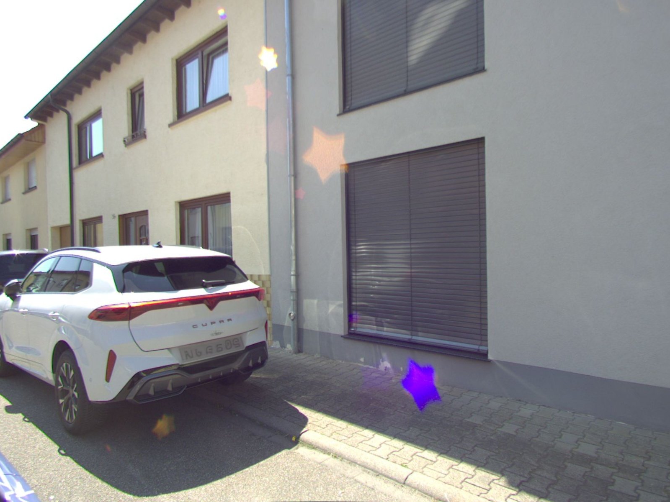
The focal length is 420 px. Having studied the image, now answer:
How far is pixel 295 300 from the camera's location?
5.96m

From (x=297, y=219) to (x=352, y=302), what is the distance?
1432mm

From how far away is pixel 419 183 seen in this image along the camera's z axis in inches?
191

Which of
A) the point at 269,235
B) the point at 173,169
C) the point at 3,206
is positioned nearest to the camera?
the point at 269,235

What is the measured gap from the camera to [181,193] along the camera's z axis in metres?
8.20

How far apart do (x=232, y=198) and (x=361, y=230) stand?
107 inches

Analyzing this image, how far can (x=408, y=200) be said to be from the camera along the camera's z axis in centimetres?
499

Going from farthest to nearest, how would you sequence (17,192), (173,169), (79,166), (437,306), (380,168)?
(17,192), (79,166), (173,169), (380,168), (437,306)

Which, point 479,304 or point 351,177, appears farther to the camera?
point 351,177

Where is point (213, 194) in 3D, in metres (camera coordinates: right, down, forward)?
(-2.19, -0.99, 7.47)

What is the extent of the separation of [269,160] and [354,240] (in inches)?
79.4

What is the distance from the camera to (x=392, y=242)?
16.8 feet

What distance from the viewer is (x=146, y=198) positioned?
928 centimetres

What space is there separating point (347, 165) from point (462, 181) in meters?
1.62

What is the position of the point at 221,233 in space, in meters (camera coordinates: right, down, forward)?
(-2.26, -0.34, 8.28)

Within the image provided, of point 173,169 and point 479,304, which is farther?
point 173,169

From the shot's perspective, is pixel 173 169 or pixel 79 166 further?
pixel 79 166

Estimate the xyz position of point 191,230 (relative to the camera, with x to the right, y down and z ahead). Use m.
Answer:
(-3.11, -0.43, 9.02)

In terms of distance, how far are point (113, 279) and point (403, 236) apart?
312 centimetres

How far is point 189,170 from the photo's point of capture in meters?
8.02

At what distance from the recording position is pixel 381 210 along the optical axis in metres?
5.15

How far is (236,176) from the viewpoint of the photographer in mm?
7003

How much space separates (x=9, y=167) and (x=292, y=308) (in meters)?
18.6
